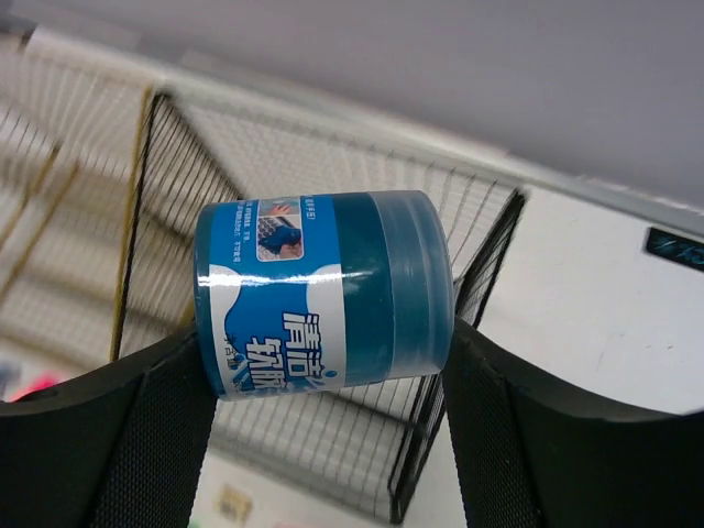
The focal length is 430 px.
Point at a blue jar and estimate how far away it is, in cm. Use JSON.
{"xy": [323, 290], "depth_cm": 11.0}
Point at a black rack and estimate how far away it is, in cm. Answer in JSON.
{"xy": [355, 444], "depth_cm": 44.0}
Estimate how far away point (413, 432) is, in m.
0.44
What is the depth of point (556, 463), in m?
0.06
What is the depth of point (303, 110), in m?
0.56
